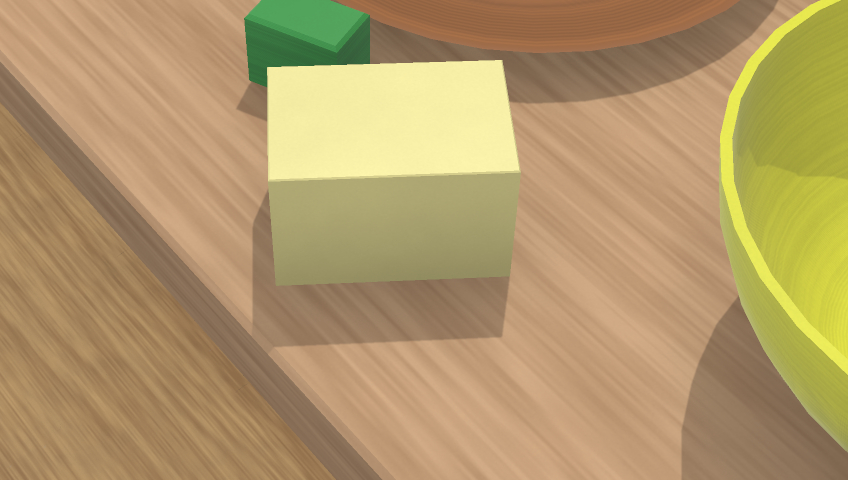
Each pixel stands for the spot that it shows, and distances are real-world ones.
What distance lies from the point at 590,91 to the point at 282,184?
13.3cm

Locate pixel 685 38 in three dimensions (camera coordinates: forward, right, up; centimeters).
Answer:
(50.1, 8.9, 6.8)

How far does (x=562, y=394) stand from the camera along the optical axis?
401mm

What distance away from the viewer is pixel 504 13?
49.0 cm

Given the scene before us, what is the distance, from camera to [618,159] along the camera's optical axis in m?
0.46

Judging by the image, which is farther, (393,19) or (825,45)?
(393,19)

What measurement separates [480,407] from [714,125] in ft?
0.45

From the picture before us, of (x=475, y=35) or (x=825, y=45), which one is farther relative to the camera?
(x=475, y=35)

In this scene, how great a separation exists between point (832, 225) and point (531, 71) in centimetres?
11.6

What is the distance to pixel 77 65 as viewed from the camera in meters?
0.48

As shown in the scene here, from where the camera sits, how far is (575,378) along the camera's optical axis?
40.4 centimetres

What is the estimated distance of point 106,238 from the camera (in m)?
1.55

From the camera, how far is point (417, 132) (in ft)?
1.33

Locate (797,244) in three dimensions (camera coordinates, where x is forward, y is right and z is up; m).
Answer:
(0.414, 0.105, -0.001)

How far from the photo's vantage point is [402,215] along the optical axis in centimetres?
40.5

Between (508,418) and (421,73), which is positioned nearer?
(508,418)

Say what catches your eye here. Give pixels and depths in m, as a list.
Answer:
- block (391, 172): 0.394 m

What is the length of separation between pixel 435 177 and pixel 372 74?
43 mm
